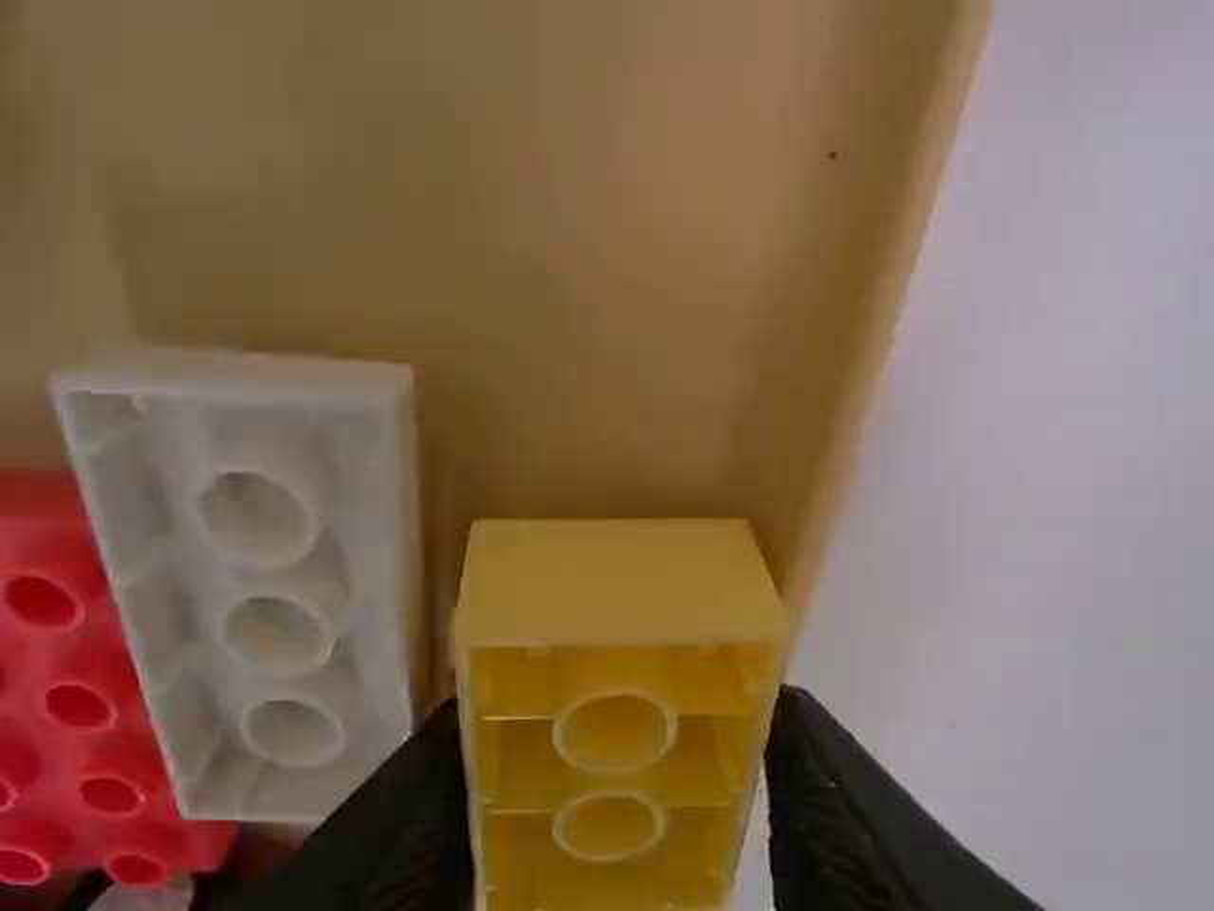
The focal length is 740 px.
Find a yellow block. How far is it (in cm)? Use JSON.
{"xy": [626, 587], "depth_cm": 7.3}
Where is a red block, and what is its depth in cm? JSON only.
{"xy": [74, 655], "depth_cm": 8.6}
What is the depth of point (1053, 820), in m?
0.12
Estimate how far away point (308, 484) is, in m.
0.07
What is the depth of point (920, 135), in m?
0.07
